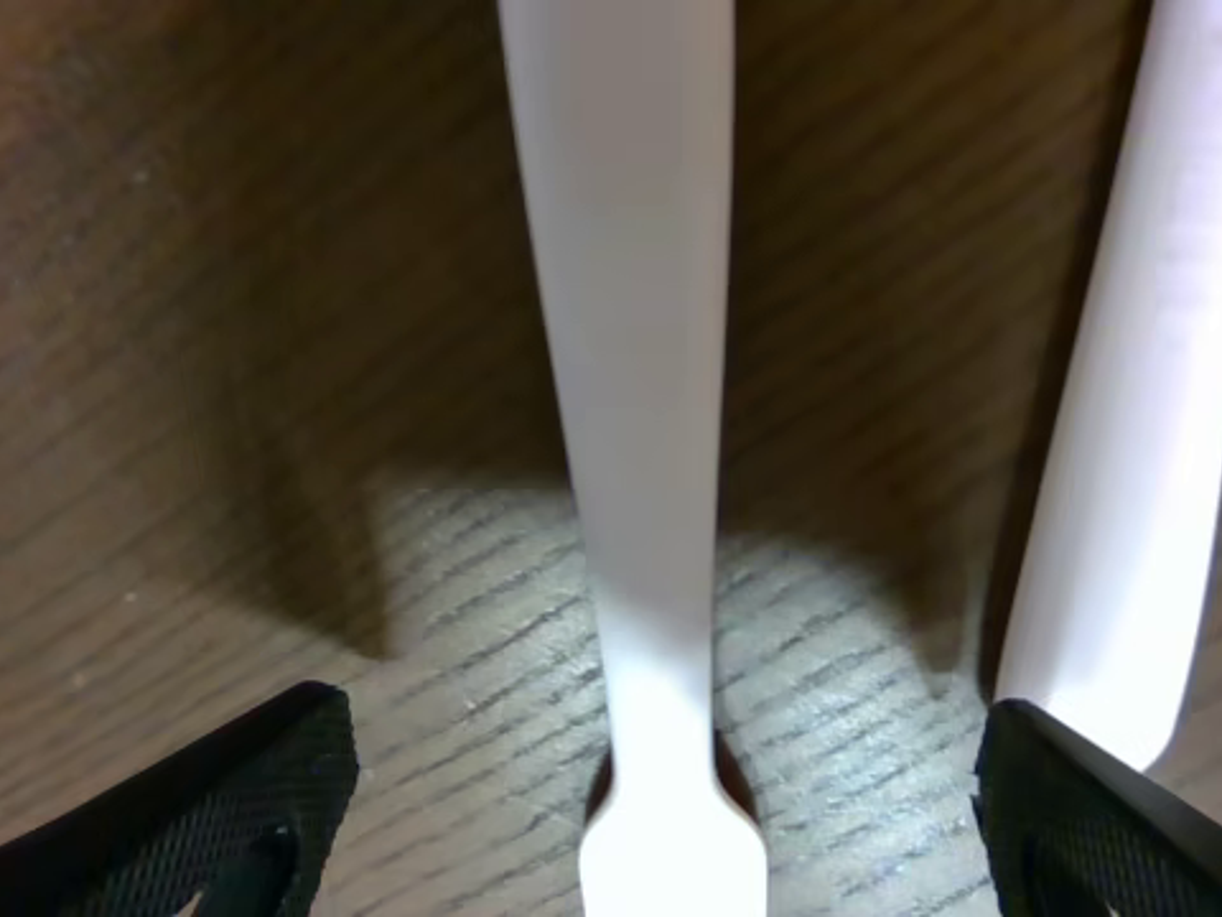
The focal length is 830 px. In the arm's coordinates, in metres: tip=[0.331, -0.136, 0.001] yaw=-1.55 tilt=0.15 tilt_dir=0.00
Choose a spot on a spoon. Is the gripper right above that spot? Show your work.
Spoon: at (619, 62)
Spot straight below the gripper: (658, 706)
Gap right in the picture: about -0.003 m
Gap up in the picture: about 0.075 m
Picture right, in the arm's axes = (cos(yaw), sin(yaw)) = (cos(-1.55), sin(-1.55)) = (0.021, -1.000)
Picture up, in the arm's axes = (-sin(yaw), cos(yaw)) = (1.000, 0.021)
Move = gap right * picture right + gap up * picture up = -0.003 * (0.021, -1.000) + 0.075 * (1.000, 0.021) = (0.075, 0.005) m
Target = tip + move = (0.331, -0.136) + (0.075, 0.005) = (0.406, -0.131) m
Distance to move = sqrt(0.075^2 + 0.005^2) = 0.075 m
Lined up (within 0.02 m)? 0.075 >= 0.02, so no
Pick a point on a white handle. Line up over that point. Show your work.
White handle: at (1121, 536)
Spot straight below the gripper: (658, 706)
Gap right in the picture: about 0.055 m
Gap up in the picture: about 0.024 m
Picture right, in the arm's axes = (cos(yaw), sin(yaw)) = (cos(-1.55), sin(-1.55)) = (0.021, -1.000)
Picture up, in the arm's axes = (-sin(yaw), cos(yaw)) = (1.000, 0.021)
Move = gap right * picture right + gap up * picture up = 0.055 * (0.021, -1.000) + 0.024 * (1.000, 0.021) = (0.025, -0.054) m
Target = tip + move = (0.331, -0.136) + (0.025, -0.054) = (0.356, -0.190) m
Distance to move = sqrt(0.025^2 + (-0.054)^2) = 0.060 m
Lined up already (within 0.02 m)? 0.060 >= 0.02, so no
